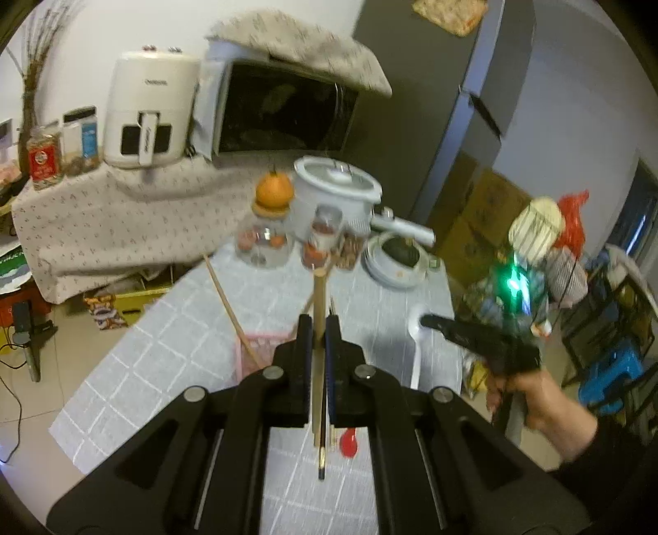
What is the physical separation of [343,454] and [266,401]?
0.319m

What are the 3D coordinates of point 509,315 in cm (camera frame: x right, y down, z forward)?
(19.3, 5.6, 19.6)

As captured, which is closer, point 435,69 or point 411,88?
point 435,69

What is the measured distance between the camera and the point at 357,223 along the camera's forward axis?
577mm

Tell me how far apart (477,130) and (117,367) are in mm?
1170

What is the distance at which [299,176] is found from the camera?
573mm

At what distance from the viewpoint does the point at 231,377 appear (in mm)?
336

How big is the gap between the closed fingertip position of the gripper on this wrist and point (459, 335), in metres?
0.183

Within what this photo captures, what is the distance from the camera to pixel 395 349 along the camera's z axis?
1.516 feet

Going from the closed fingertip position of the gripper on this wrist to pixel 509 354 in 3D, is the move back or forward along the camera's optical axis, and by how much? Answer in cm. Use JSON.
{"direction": "forward", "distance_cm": 5.3}

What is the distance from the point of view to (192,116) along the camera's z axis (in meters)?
0.542

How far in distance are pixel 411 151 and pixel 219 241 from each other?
0.712 meters

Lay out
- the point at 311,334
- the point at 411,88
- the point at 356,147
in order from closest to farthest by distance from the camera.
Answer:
the point at 311,334 < the point at 411,88 < the point at 356,147

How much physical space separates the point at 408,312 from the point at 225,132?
60.6 centimetres

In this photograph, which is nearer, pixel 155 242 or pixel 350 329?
pixel 350 329

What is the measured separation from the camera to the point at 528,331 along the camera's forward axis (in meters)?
0.175

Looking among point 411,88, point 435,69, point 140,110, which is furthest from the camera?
point 411,88

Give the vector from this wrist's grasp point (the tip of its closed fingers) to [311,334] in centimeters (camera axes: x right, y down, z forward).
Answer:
(-0.3, -0.3, -2.5)

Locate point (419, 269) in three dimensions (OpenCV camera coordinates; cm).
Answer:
(24.9, 2.4, 58.3)

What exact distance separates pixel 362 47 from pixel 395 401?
832mm

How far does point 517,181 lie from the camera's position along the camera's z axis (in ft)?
3.934

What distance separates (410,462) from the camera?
0.137ft

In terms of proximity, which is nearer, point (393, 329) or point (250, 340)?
point (250, 340)

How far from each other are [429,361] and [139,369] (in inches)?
20.89

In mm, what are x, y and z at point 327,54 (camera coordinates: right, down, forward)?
(26, -545, 507)

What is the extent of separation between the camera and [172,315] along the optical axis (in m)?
0.385

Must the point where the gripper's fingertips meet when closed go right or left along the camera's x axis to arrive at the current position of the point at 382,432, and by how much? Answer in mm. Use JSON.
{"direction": "right", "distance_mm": 17}
